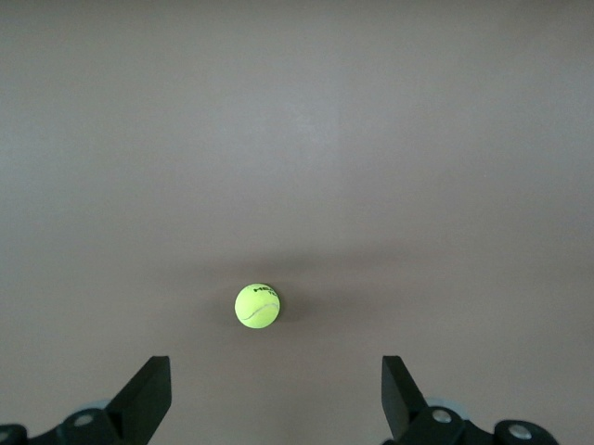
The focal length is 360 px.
**Question:** width of the tennis ball at (256, 303)?
**Answer:** ~7 cm.

**Question:** Depth to the tennis ball at (256, 303), please.
**Answer:** ~54 cm.

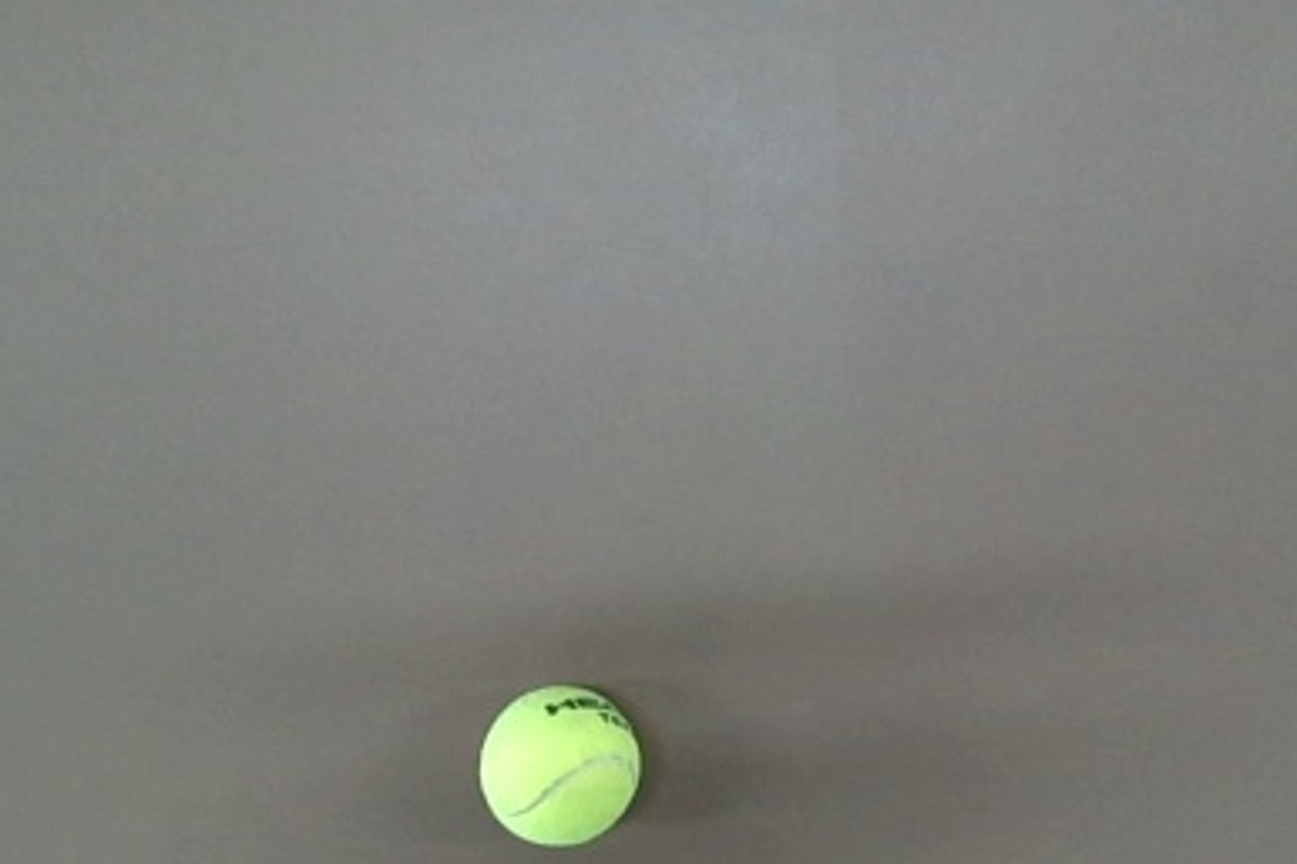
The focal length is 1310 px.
**Question:** Depth to the tennis ball at (562, 754), please.
**Answer:** ~55 cm.

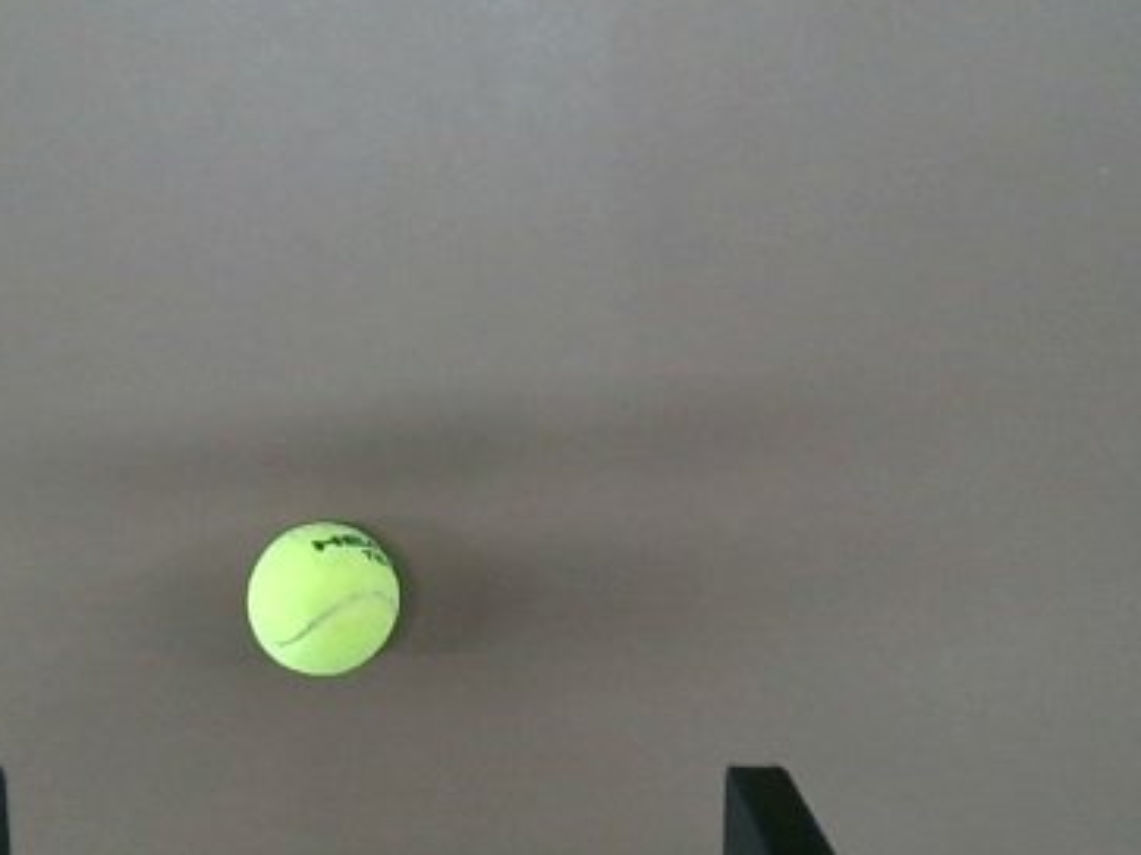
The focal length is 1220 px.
**Question:** Depth to the tennis ball at (322, 589), please.
**Answer:** ~53 cm.

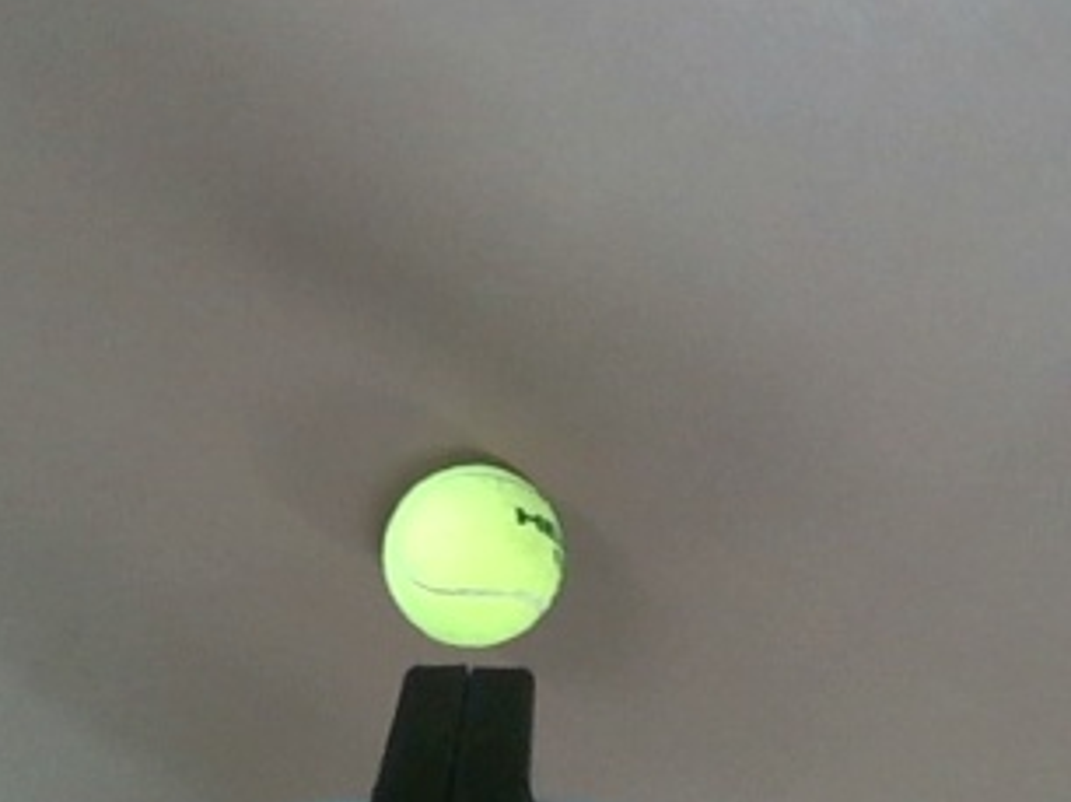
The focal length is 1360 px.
**Question:** Depth to the tennis ball at (474, 541), please.
**Answer:** ~50 cm.

